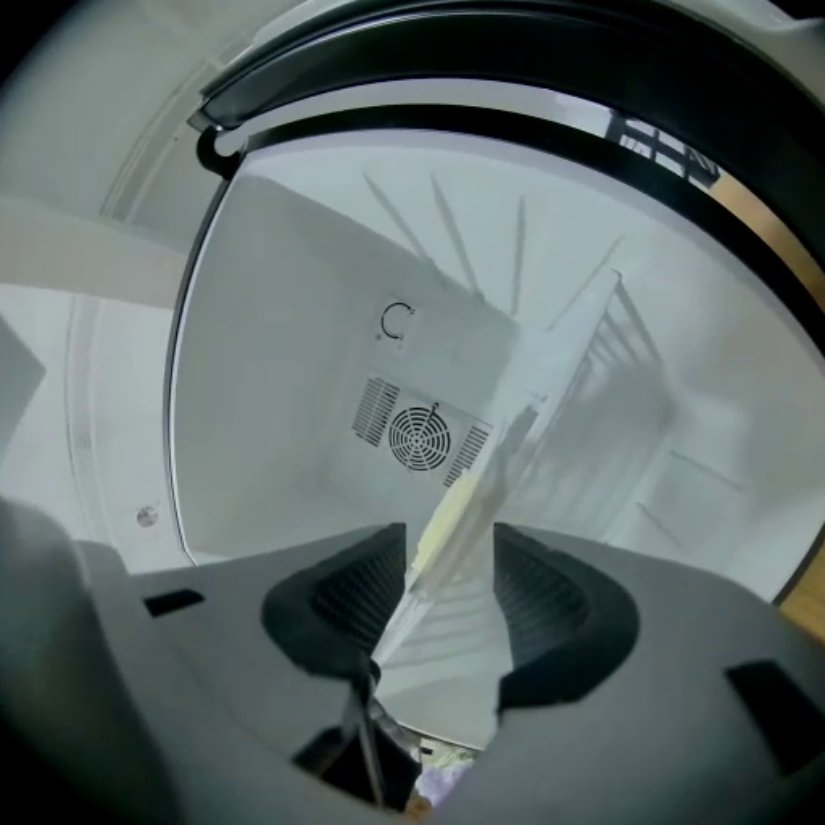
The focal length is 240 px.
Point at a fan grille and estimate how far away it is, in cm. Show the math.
Location: (419, 437)
Edge pixels: (419, 408), (419, 469)
Size in pixels = 469 − 408 = 61 px
Real size ≈ 7.8 cm
Distance = focal length × real size ÷ size in pixels = 240 × 7.8 ÷ 61 = 30.7 cm
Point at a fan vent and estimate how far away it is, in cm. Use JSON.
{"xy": [379, 393], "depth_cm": 30.7}
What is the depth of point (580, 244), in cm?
8.5
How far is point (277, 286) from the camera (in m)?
0.167
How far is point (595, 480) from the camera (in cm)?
25.5
